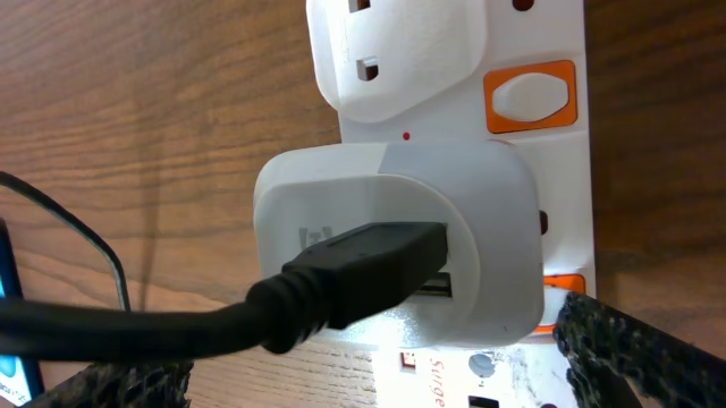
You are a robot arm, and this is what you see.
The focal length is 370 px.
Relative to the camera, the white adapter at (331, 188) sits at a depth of 3.1 inches.
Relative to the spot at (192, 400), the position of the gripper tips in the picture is higher.
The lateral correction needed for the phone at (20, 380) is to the left.
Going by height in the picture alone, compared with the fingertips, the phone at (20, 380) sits lower.
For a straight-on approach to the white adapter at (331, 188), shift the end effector 0.2 inches left and 1.6 inches up.
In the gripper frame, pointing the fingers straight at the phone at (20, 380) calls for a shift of 10.7 inches left and 7.1 inches down.
